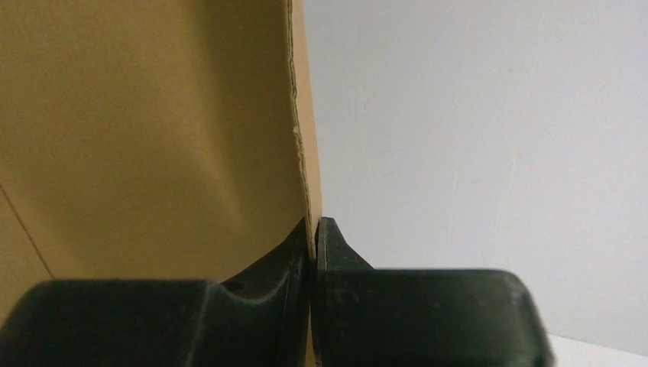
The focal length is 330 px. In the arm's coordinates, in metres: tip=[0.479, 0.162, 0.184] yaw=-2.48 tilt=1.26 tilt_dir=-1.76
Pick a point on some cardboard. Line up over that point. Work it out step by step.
Cardboard: pixel (160, 167)
Spot straight below the gripper: (145, 199)
Gap right in the picture ≈ 0.003 m
Gap up in the picture ≈ 0.019 m
Picture right, in the arm's axes = (cos(yaw), sin(yaw)) = (cos(-2.48), sin(-2.48)) = (-0.789, -0.614)
Picture up, in the arm's axes = (-sin(yaw), cos(yaw)) = (0.614, -0.789)
Move = gap right · picture right + gap up · picture up = 0.003 · (-0.789, -0.614) + 0.019 · (0.614, -0.789) = (0.009, -0.017) m
New position = tip + move = (0.479, 0.162) + (0.009, -0.017) = (0.488, 0.145) m
Distance to move = √(0.009² + (-0.017)²) = 0.019 m
Lined up already (within 0.02 m)? 0.019 < 0.02, so yes
